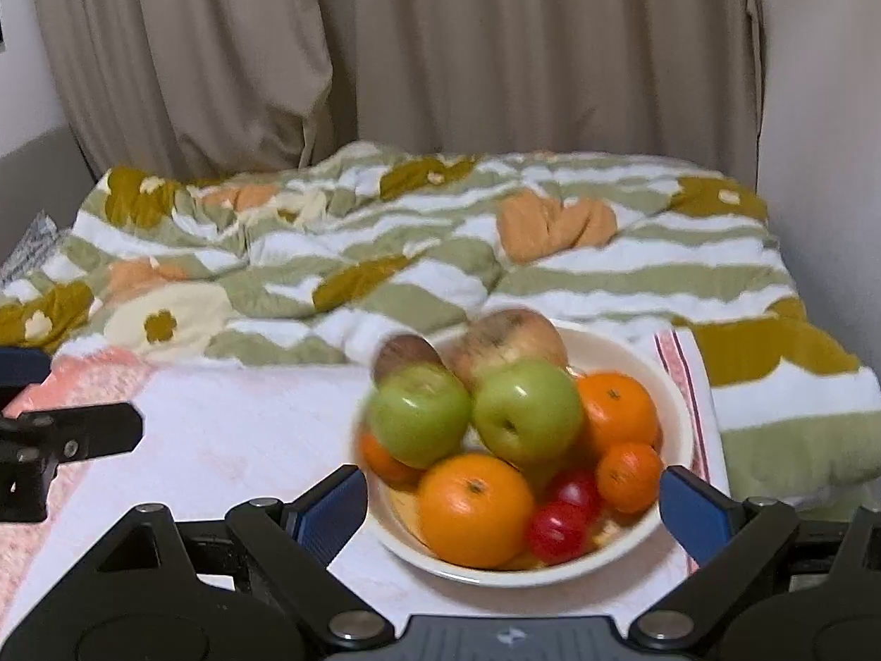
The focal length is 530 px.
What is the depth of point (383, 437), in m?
0.259
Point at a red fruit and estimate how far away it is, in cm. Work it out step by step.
Pixel: (555, 536)
Opposite edges: (529, 522), (586, 544)
Span in the image = √((586 − 529)² + (544 − 522)²) = 61 px
True span ≈ 2.8 cm
Distance from the camera = focal length × true span ÷ span in the image = 530 × 2.8 ÷ 61 = 24.3 cm
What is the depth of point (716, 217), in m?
0.905
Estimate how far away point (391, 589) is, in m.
0.251
